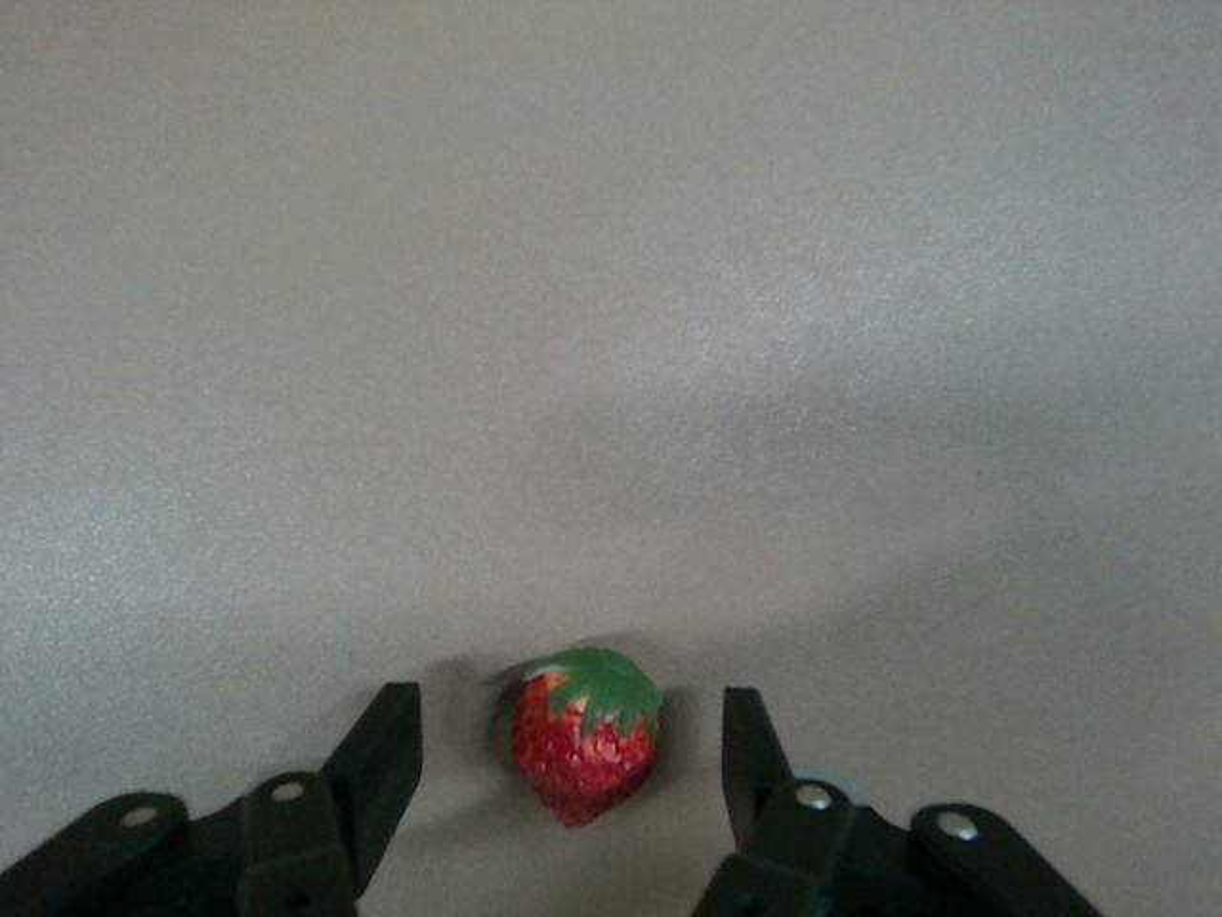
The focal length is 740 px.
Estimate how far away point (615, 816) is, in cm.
16.7
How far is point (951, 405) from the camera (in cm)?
18.4
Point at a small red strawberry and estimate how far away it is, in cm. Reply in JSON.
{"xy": [587, 705], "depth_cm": 14.5}
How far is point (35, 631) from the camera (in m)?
0.15
